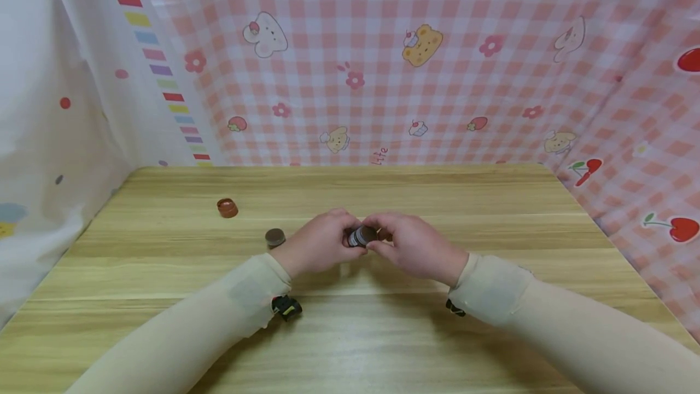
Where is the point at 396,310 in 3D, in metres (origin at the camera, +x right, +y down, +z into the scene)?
(0.069, 0.195, 0.424)

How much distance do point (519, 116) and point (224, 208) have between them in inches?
25.04

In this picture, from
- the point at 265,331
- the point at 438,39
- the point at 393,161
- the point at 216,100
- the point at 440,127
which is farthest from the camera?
the point at 393,161

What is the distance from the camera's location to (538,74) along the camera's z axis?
0.489 metres

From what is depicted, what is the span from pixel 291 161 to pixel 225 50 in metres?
0.276

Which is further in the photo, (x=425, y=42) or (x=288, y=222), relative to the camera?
(x=288, y=222)

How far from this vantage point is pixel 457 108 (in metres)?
0.556

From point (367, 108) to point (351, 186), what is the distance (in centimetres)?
19.1

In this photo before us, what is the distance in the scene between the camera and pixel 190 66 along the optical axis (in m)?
0.416

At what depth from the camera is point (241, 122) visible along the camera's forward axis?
0.576 m

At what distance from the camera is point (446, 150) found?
64.5 cm

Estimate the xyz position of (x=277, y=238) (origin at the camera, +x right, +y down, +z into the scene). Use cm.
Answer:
(-13.3, 8.1, 48.6)

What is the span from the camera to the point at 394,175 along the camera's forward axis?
2.143 feet

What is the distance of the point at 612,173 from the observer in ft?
1.665

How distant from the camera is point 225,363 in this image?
37.2 centimetres

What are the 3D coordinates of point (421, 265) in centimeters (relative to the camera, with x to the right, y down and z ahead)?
(8.4, 9.2, 33.3)

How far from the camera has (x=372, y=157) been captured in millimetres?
659

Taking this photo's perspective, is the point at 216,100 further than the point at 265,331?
Yes

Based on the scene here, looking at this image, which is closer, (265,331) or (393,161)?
(265,331)

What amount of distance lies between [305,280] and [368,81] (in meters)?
0.409

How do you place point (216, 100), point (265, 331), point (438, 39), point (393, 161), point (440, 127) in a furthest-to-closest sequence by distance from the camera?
point (393, 161) → point (440, 127) → point (216, 100) → point (438, 39) → point (265, 331)

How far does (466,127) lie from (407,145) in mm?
130

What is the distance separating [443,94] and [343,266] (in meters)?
0.408
